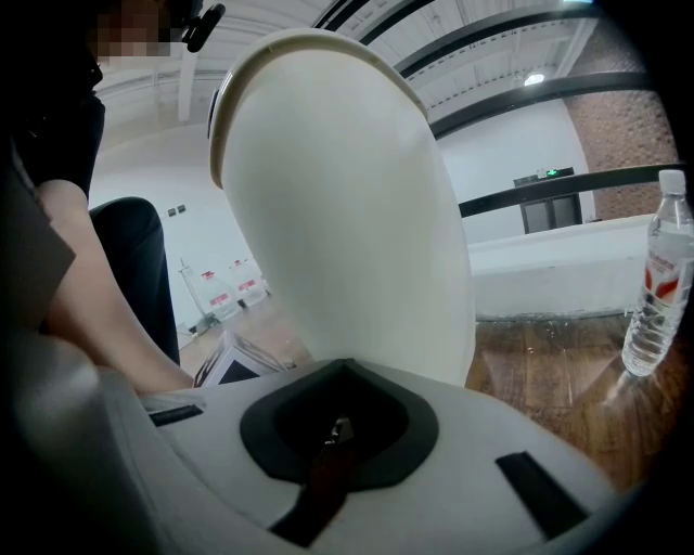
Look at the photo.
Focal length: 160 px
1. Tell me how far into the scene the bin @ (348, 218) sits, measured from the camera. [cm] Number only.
10
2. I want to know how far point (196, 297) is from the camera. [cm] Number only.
148
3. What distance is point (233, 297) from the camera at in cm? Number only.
166
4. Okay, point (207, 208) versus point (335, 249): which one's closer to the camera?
point (335, 249)
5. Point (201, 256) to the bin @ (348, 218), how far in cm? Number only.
228
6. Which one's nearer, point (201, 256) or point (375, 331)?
point (375, 331)
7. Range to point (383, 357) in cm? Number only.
11
